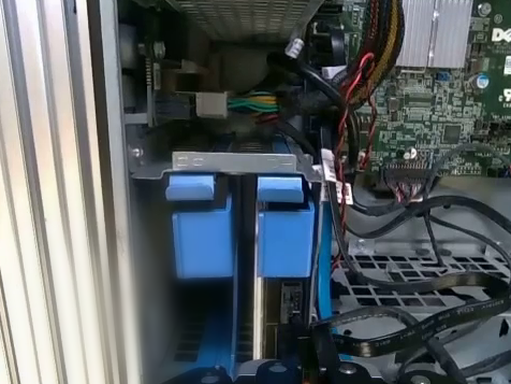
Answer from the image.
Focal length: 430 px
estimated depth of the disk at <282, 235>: 159 mm
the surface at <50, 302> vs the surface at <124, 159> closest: the surface at <124, 159>
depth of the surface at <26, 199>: 315 mm
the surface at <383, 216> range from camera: 312 mm
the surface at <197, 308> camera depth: 273 mm
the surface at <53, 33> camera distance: 291 mm
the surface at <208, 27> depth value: 208 mm
